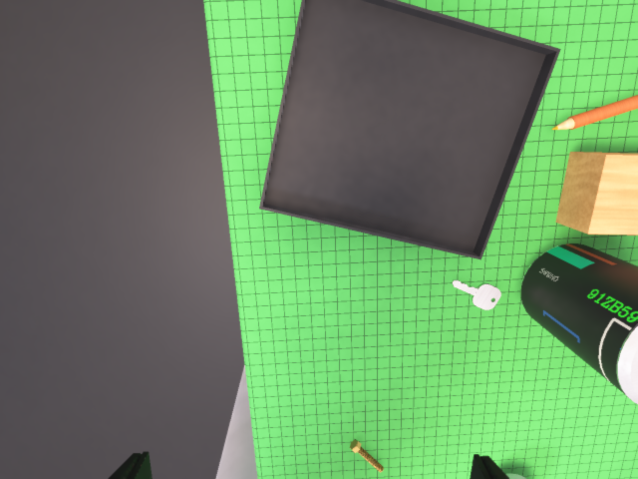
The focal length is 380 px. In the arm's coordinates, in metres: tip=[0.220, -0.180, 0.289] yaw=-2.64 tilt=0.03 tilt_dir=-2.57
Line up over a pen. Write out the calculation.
Pen: at (599, 114)
Going straight down, the gripper lands at: (307, 264)
Gap right in the picture ≈ 0.209 m
Gap up in the picture ≈ 0.118 m
Picture right, in the arm's axes = (cos(yaw), sin(yaw)) = (cos(-2.64), sin(-2.64)) = (-0.877, -0.481)
Picture up, in the arm's axes = (-sin(yaw), cos(yaw)) = (0.481, -0.877)
Move = gap right × picture right + gap up × picture up = 0.209 × (-0.877, -0.481) + 0.118 × (0.481, -0.877) = (-0.127, -0.204) m
New position = tip + move = (0.220, -0.180) + (-0.127, -0.204) = (0.093, -0.384) m
Distance to move = √((-0.127)² + (-0.204)²) = 0.240 m
Already lined up (within 0.02 m)? 0.240 ≥ 0.02, so no
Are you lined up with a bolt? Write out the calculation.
Bolt: at (365, 455)
Going straight down, the gripper lands at: (307, 264)
Gap right in the picture ≈ 0.055 m
Gap up in the picture ≈ -0.185 m
Picture right, in the arm's axes = (cos(yaw), sin(yaw)) = (cos(-2.64), sin(-2.64)) = (-0.877, -0.481)
Picture up, in the arm's axes = (-sin(yaw), cos(yaw)) = (0.481, -0.877)
Move = gap right × picture right + gap up × picture up = 0.055 × (-0.877, -0.481) + (-0.185) × (0.481, -0.877) = (-0.137, 0.136) m
New position = tip + move = (0.220, -0.180) + (-0.137, 0.136) = (0.083, -0.044) m
Distance to move = √((-0.137)² + 0.136²) = 0.193 m
Lined up (within 0.02 m)? 0.193 ≥ 0.02, so no
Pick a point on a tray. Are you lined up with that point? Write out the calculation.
Tray: at (403, 122)
Going straight down, the gripper lands at: (307, 264)
Gap right in the picture ≈ 0.069 m
Gap up in the picture ≈ 0.111 m
Picture right, in the arm's axes = (cos(yaw), sin(yaw)) = (cos(-2.64), sin(-2.64)) = (-0.877, -0.481)
Picture up, in the arm's axes = (-sin(yaw), cos(yaw)) = (0.481, -0.877)
Move = gap right × picture right + gap up × picture up = 0.069 × (-0.877, -0.481) + 0.111 × (0.481, -0.877) = (-0.007, -0.131) m
New position = tip + move = (0.220, -0.180) + (-0.007, -0.131) = (0.213, -0.311) m
Distance to move = √((-0.007)² + (-0.131)²) = 0.131 m
Lined up (within 0.02 m)? 0.131 ≥ 0.02, so no
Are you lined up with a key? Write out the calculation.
Key: at (480, 293)
Going straight down, the gripper lands at: (307, 264)
Gap right in the picture ≈ 0.144 m
Gap up in the picture ≈ -0.024 m
Picture right, in the arm's axes = (cos(yaw), sin(yaw)) = (cos(-2.64), sin(-2.64)) = (-0.877, -0.481)
Picture up, in the arm's axes = (-sin(yaw), cos(yaw)) = (0.481, -0.877)
Move = gap right × picture right + gap up × picture up = 0.144 × (-0.877, -0.481) + (-0.024) × (0.481, -0.877) = (-0.138, -0.048) m
New position = tip + move = (0.220, -0.180) + (-0.138, -0.048) = (0.082, -0.228) m
Distance to move = √((-0.138)² + (-0.048)²) = 0.146 m
Lined up (within 0.02 m)? 0.146 ≥ 0.02, so no
